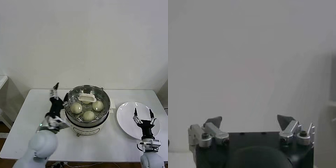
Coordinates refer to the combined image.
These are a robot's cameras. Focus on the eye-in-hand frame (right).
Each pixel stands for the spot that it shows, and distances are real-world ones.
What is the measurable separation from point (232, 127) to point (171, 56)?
351 millimetres

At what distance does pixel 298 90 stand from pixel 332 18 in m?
0.374

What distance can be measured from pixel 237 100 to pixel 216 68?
0.145 metres

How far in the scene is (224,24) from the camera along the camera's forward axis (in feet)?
1.934

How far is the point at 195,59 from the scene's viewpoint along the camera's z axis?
0.560 metres

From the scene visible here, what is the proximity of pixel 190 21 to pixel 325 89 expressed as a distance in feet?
2.052

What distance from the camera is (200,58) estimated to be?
564mm

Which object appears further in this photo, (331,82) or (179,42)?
(331,82)

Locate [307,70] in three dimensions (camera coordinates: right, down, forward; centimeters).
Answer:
(24.2, -6.0, 66.4)

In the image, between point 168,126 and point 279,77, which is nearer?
point 168,126

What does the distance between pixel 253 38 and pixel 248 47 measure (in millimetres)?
42

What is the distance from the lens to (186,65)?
0.552 m

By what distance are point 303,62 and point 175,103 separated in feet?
1.782

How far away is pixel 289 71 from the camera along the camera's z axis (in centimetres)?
64.3

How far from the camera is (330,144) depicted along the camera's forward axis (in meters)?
0.663

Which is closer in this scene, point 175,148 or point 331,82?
point 175,148

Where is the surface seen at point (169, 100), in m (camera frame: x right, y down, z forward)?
(-0.300, 0.059, 0.532)

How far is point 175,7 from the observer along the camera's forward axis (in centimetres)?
54.8

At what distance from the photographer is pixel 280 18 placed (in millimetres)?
645

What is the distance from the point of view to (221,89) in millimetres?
576

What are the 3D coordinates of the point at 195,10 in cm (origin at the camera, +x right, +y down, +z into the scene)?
(-21.5, -27.8, 56.5)
